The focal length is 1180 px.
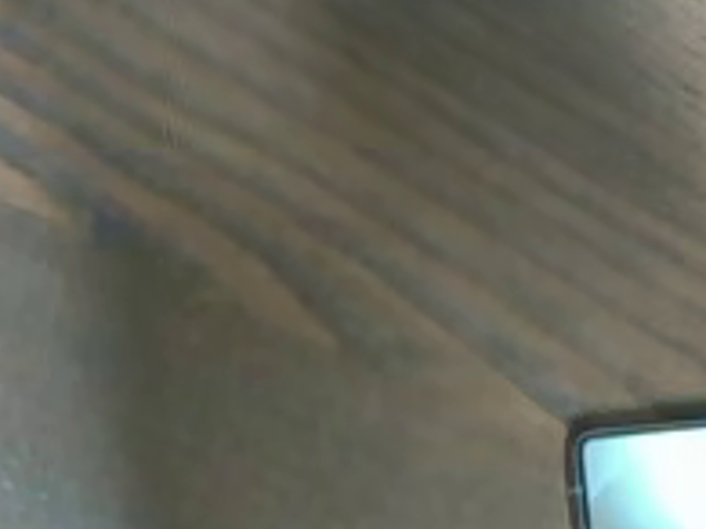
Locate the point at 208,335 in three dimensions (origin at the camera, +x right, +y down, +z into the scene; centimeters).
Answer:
(-3.0, 1.6, 27.3)

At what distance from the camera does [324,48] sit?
0.295 meters

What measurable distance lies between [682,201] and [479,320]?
67mm

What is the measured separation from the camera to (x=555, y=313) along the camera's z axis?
0.953ft

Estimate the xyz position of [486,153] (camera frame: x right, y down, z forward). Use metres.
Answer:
(0.034, -0.028, 0.297)

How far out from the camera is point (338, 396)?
0.275 meters

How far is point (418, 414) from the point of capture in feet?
0.911

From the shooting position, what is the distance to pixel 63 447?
0.262 meters

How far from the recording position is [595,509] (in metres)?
0.273

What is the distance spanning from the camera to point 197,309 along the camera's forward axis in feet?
0.899

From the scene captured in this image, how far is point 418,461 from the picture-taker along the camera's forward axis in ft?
0.902

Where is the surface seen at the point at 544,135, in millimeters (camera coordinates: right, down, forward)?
(50, -33, 302)

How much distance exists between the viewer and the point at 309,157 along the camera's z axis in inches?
11.32
